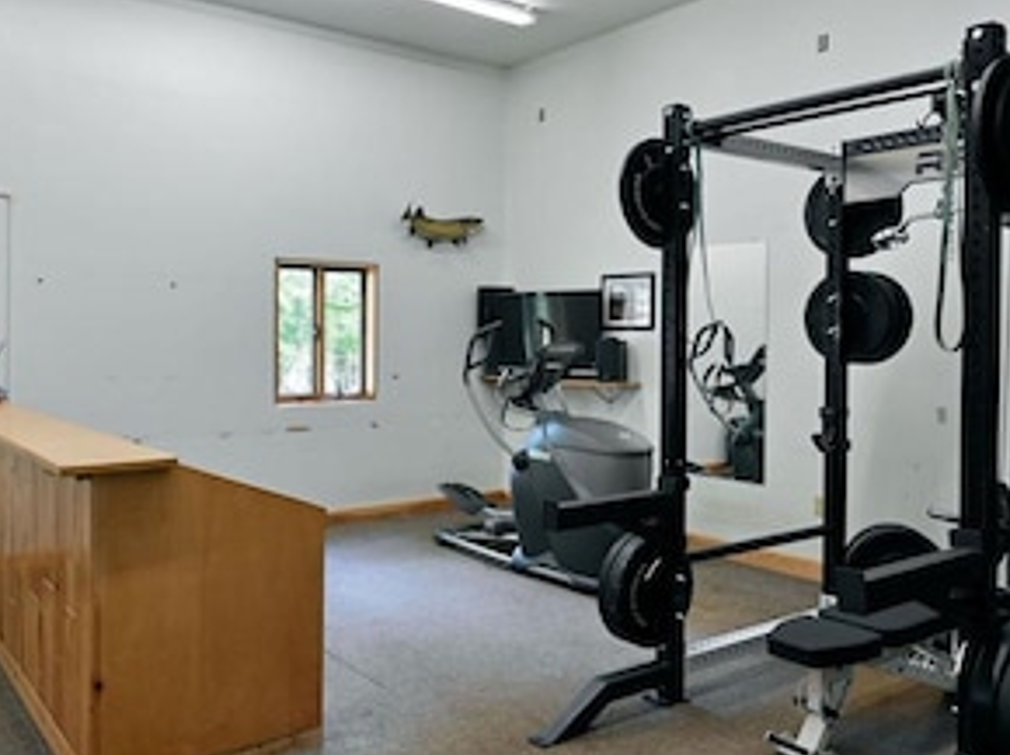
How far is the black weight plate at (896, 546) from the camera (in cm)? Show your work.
Endpoints: (843, 565), (934, 543)
Actual size ≈ 39.4 cm
Size in the image = sqrt((934 - 843)^2 + (565 - 543)^2) = 94 px
Focal length ≈ 920 px
Depth = focal length * actual size / size in the image = 920 * 39.4 / 94 = 385.6 cm
